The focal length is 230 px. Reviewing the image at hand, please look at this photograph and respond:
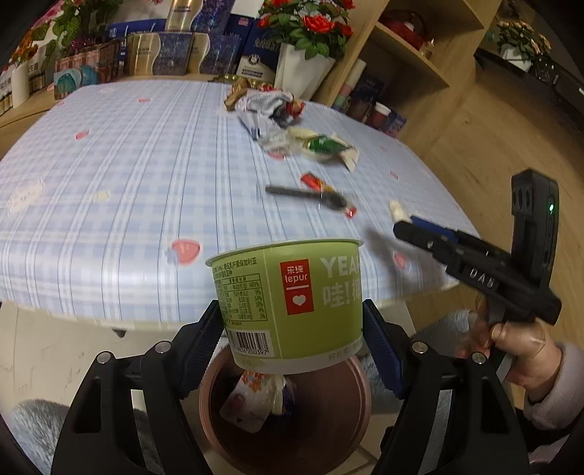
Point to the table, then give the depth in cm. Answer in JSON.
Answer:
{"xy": [110, 190], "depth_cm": 17.5}

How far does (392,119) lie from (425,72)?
29.1 cm

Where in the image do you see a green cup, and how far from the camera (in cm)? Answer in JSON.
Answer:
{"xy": [292, 300], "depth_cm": 8.4}

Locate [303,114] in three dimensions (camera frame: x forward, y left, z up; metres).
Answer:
(0.496, -0.032, 0.321)

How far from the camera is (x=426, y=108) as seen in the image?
67.6 cm

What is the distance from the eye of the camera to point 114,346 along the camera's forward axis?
1.419 feet

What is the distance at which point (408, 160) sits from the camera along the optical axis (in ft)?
2.06

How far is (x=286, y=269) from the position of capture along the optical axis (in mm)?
85

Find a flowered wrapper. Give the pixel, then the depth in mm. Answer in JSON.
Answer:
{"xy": [252, 398], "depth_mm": 405}

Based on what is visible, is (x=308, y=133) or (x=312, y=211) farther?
(x=308, y=133)

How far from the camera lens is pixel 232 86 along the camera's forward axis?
355 millimetres

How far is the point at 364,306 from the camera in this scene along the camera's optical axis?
105 millimetres

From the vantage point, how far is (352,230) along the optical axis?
0.27 metres

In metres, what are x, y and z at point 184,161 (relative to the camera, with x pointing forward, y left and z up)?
(0.239, 0.130, 0.099)

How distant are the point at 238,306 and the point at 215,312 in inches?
0.79

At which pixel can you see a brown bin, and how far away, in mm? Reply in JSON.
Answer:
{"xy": [329, 413], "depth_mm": 354}

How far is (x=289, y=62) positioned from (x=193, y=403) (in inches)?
38.80

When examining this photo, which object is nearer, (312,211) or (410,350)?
(410,350)

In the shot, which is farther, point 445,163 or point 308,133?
point 445,163

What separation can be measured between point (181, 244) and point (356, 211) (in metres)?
0.23

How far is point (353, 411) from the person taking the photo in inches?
11.56
